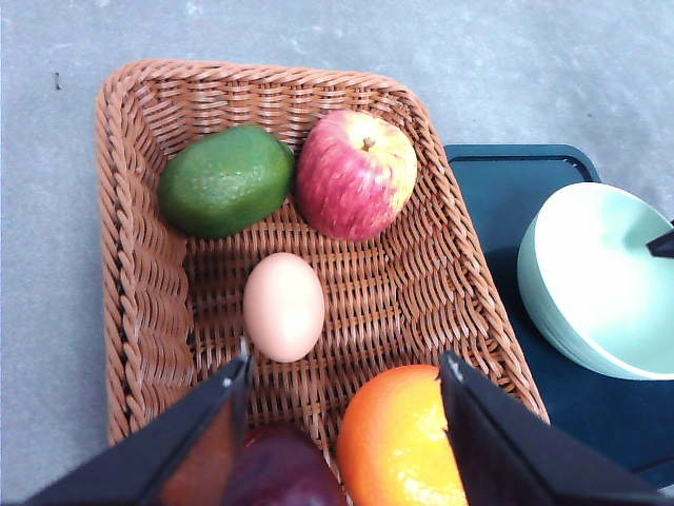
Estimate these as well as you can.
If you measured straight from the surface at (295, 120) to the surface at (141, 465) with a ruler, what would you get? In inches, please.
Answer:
~10.6 inches
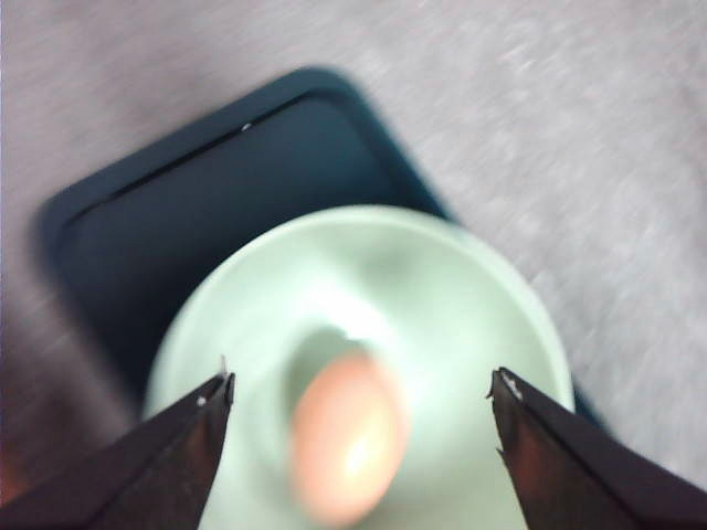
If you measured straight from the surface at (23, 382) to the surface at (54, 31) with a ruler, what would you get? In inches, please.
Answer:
~6.4 inches
